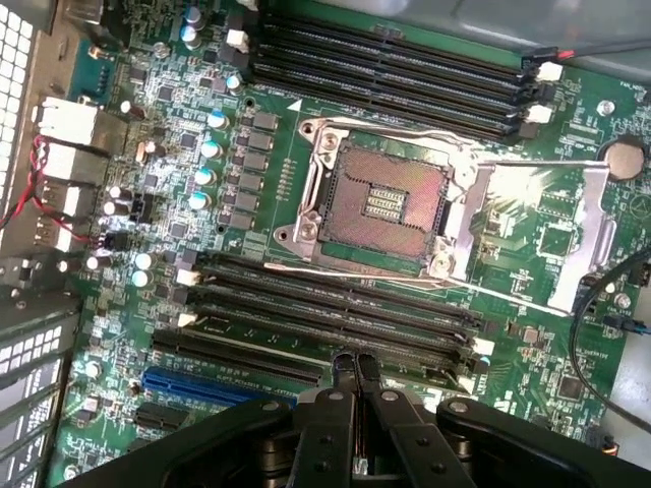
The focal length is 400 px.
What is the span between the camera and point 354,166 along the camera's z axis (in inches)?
8.00

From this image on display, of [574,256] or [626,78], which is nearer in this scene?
[574,256]

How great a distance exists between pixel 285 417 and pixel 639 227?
21.0cm

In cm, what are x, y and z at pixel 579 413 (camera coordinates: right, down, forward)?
(13.6, 8.8, 21.2)

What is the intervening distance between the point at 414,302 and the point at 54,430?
204 millimetres

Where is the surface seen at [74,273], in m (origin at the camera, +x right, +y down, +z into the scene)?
(-0.132, 0.013, 0.209)

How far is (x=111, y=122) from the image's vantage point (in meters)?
0.19

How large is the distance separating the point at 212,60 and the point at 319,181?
8.3cm

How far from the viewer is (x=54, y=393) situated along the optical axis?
0.677ft

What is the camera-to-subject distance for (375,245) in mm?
204

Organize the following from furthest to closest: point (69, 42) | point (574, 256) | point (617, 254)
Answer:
point (617, 254) → point (69, 42) → point (574, 256)

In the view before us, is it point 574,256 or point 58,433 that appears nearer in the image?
point 574,256

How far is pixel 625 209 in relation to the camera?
8.08 inches

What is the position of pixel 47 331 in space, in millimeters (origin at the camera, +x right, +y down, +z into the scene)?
(-130, 39, 186)

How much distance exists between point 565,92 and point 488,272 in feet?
0.33

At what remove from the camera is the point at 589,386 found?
191 millimetres

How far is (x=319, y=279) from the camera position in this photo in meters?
0.20

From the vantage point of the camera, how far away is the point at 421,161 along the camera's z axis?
20.3 centimetres

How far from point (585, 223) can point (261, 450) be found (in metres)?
0.14

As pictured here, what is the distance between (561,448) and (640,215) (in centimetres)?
17.8

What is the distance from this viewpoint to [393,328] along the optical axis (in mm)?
208

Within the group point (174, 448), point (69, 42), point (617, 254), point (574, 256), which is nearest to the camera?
point (174, 448)
